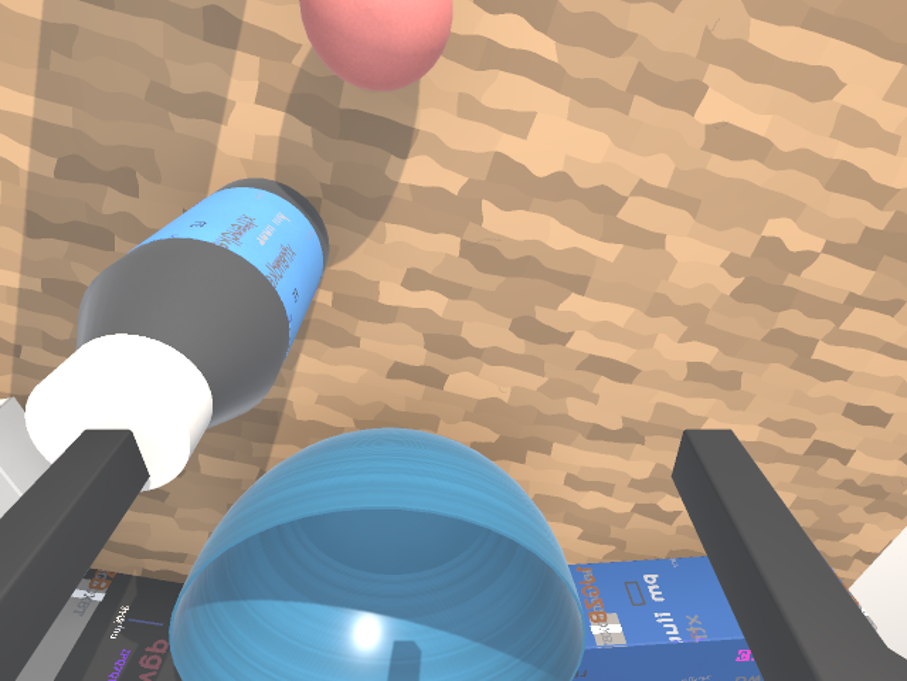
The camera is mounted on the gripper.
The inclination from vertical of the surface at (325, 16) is 53°.
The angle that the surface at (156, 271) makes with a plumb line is 26°.
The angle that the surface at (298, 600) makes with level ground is 57°.
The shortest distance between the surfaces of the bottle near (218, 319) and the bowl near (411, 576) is 4.1 centimetres.
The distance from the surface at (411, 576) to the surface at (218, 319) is 21.5 centimetres.
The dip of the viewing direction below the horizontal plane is 62°.
